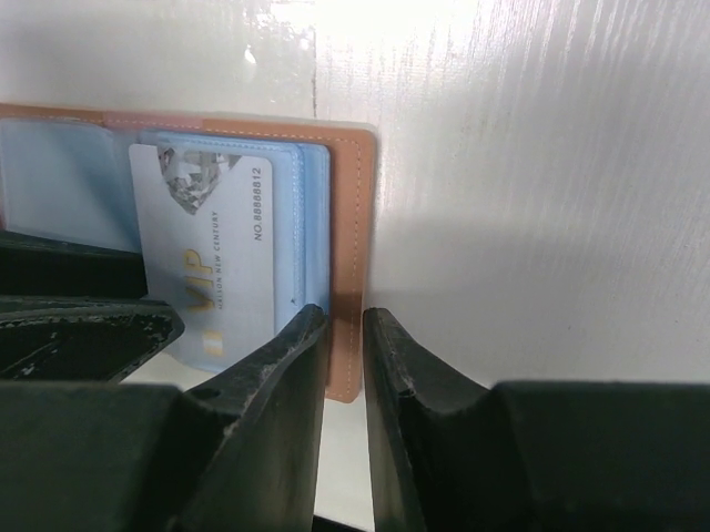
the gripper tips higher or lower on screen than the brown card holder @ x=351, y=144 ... lower
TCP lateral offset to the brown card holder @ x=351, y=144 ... 0.2cm right
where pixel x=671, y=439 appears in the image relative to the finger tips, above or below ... below
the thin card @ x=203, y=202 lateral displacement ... 4.9cm left
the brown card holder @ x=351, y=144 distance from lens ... 13.7cm
